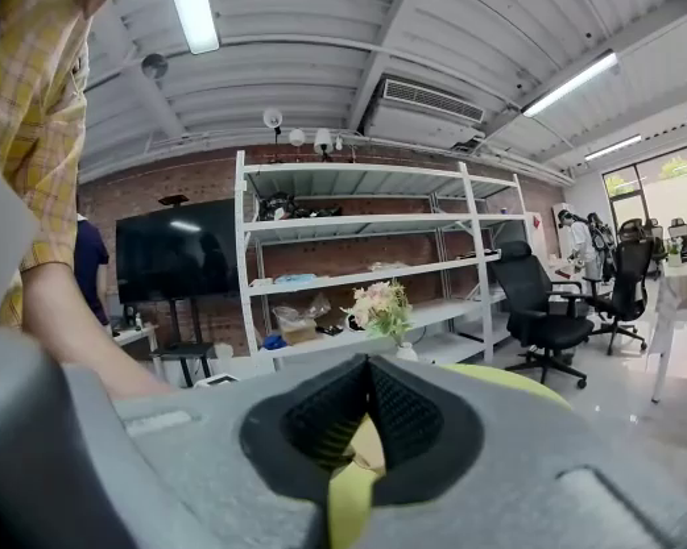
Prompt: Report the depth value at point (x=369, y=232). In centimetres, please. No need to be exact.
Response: 209 centimetres

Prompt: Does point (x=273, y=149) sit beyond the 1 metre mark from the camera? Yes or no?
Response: yes

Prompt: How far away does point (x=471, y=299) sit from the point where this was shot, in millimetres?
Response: 1915 millimetres

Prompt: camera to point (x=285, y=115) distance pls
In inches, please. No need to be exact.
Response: 79 inches

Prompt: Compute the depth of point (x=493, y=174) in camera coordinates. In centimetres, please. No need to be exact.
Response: 275 centimetres

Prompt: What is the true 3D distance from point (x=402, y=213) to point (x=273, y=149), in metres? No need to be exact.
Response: 1.73 metres

